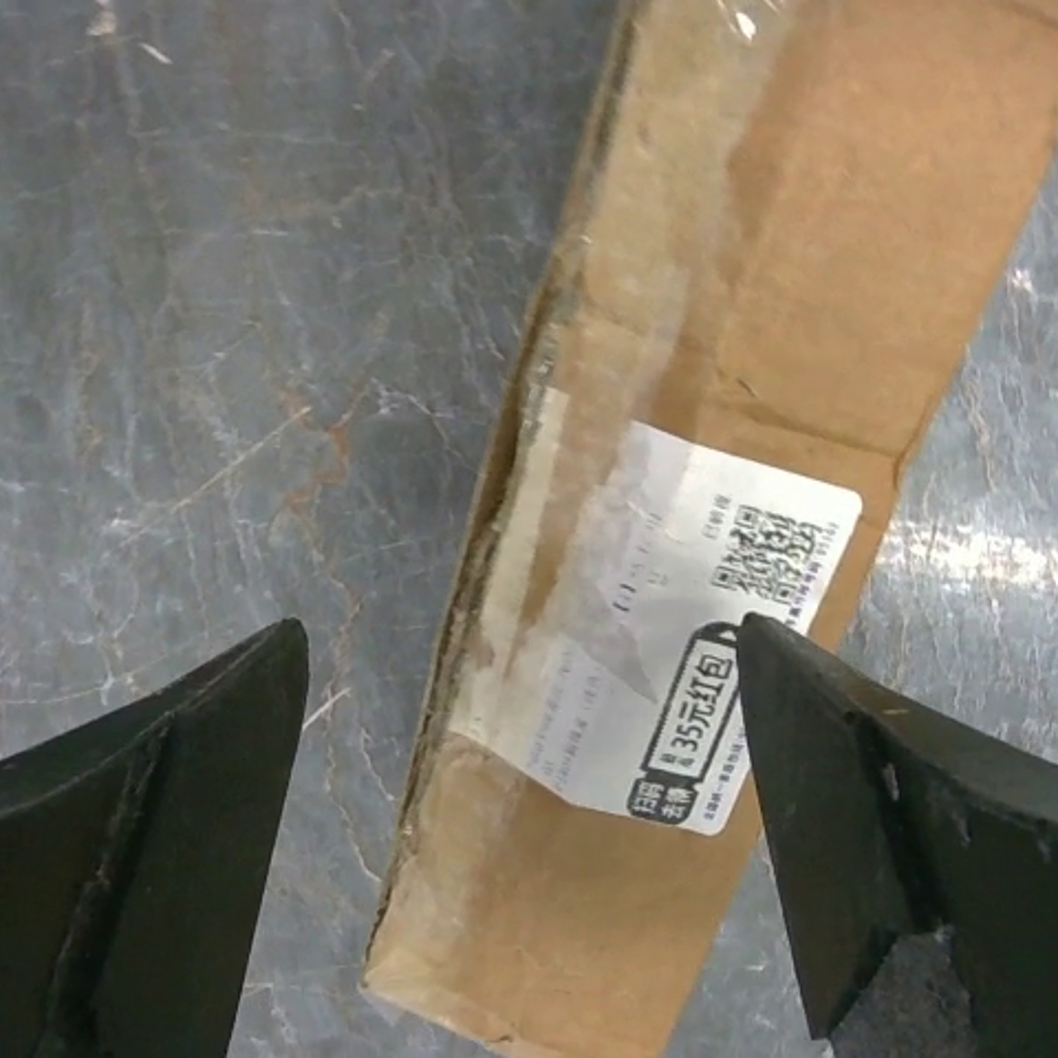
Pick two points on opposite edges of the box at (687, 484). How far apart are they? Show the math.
Real span ≈ 7.4 cm
Opposite edges: (505, 407), (872, 563)
Span in the image = √((872 - 505)² + (563 - 407)²) = 399 px
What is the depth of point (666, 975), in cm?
18.7
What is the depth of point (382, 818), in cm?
28.4
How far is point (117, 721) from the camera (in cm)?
10.6
